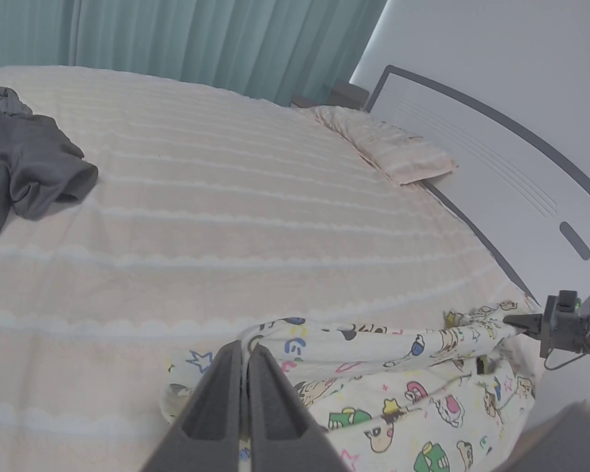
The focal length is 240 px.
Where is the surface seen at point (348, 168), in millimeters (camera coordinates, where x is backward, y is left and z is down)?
(-726, -170, -205)

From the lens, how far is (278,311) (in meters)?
0.25

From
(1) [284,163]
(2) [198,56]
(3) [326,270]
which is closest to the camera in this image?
(3) [326,270]

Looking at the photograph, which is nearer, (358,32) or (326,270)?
(326,270)

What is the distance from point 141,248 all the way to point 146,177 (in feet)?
0.48

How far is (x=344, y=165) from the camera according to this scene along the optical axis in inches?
28.66

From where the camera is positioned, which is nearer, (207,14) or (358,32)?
(207,14)

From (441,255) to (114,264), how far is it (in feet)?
2.11

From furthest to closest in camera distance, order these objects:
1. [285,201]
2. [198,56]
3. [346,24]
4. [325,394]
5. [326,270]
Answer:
1. [346,24]
2. [198,56]
3. [285,201]
4. [326,270]
5. [325,394]

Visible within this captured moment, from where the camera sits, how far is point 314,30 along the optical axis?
47.32 inches

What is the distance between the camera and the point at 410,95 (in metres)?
1.12

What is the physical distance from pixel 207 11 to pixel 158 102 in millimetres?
841

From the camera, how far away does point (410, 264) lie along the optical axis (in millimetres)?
451

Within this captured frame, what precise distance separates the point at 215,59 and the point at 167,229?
1309 mm

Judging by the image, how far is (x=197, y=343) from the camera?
0.18 meters

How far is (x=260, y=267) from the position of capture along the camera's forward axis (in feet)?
0.92

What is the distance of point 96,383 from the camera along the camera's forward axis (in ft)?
0.39

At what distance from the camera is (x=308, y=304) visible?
27.4 cm

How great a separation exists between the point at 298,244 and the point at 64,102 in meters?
0.67

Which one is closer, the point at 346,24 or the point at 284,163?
the point at 284,163

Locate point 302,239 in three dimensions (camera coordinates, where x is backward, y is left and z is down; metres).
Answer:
(-0.359, -0.011, 0.005)

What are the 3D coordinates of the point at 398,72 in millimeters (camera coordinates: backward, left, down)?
(-1167, -634, -912)

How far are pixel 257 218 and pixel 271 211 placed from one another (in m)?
0.04
